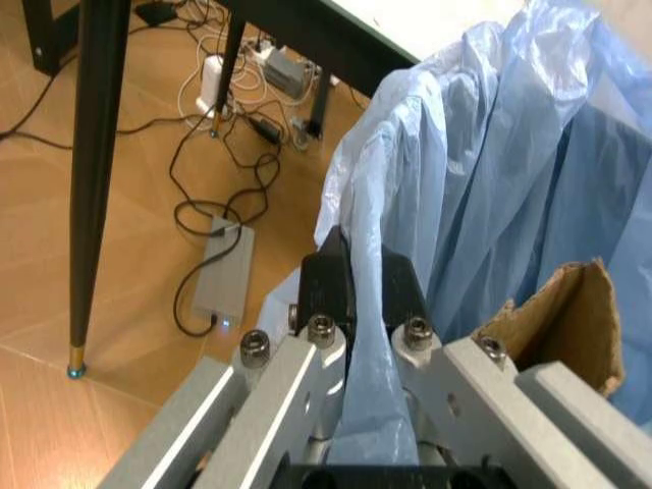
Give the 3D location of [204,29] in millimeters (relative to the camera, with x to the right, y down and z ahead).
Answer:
(-559, -754, 1541)

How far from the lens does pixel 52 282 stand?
77.4 cm

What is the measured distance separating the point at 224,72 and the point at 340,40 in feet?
2.992

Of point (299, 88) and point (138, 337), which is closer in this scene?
point (138, 337)

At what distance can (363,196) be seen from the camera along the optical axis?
0.388 feet

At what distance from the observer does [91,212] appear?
1.540 ft

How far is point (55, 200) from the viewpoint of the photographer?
87.3 cm

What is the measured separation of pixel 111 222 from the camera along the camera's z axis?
2.960 ft

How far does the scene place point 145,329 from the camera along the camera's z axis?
2.639 feet

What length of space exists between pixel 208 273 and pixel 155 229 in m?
0.197

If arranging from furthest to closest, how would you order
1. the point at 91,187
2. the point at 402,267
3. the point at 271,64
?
the point at 271,64
the point at 91,187
the point at 402,267

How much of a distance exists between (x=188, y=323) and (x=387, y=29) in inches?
30.38

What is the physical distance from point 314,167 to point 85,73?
104.2cm

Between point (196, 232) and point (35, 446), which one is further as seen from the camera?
point (196, 232)

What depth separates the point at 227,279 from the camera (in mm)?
916

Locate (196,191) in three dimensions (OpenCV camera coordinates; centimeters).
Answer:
(-41.4, -12.8, 107.2)

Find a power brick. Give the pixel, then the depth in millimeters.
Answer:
(222,275), 917 millimeters

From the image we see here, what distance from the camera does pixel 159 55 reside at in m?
1.323
